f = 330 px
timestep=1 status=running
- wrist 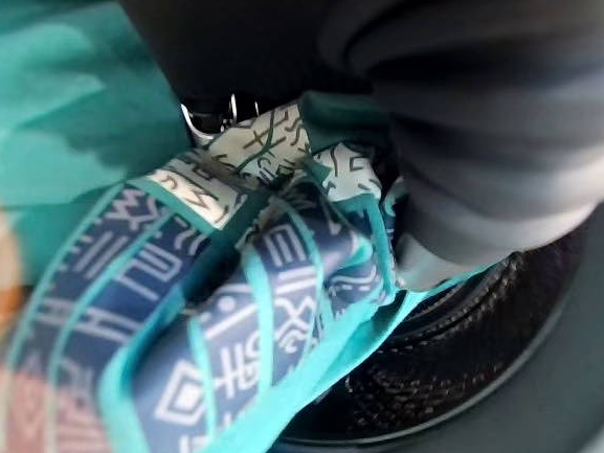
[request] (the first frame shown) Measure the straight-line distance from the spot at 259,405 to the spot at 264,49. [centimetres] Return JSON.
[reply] {"answer_cm": 7.8}
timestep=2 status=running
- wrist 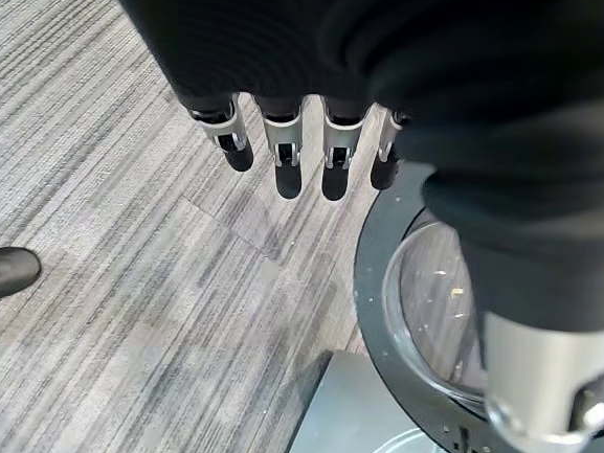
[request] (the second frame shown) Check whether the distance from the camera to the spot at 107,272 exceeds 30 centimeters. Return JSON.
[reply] {"answer": true}
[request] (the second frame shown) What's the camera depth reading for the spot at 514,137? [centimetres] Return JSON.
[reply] {"answer_cm": 4.9}
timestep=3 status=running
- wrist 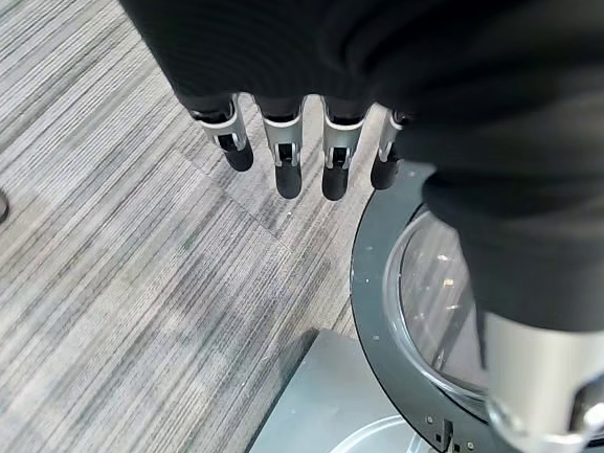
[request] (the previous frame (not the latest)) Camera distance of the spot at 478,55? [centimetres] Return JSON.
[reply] {"answer_cm": 4.9}
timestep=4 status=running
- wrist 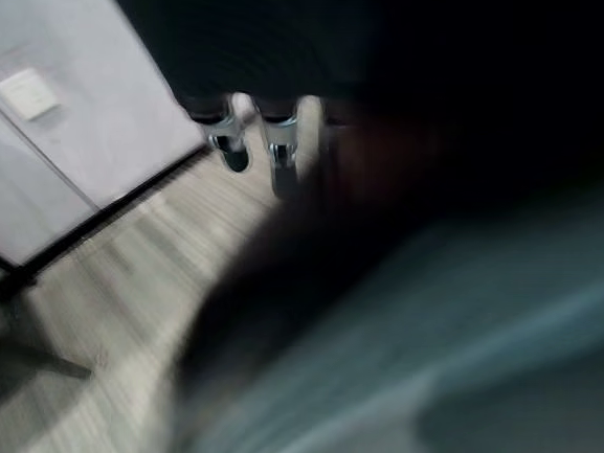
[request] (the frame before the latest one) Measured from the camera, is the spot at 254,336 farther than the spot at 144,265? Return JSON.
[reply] {"answer": true}
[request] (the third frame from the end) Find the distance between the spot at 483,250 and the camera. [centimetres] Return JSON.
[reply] {"answer_cm": 6.2}
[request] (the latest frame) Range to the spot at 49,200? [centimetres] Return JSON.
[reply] {"answer_cm": 72.6}
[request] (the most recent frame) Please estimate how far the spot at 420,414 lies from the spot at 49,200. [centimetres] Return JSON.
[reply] {"answer_cm": 85.0}
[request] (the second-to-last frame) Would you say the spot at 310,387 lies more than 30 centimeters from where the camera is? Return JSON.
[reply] {"answer": true}
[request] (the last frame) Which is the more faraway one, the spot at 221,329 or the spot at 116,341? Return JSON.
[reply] {"answer": "spot at 116,341"}
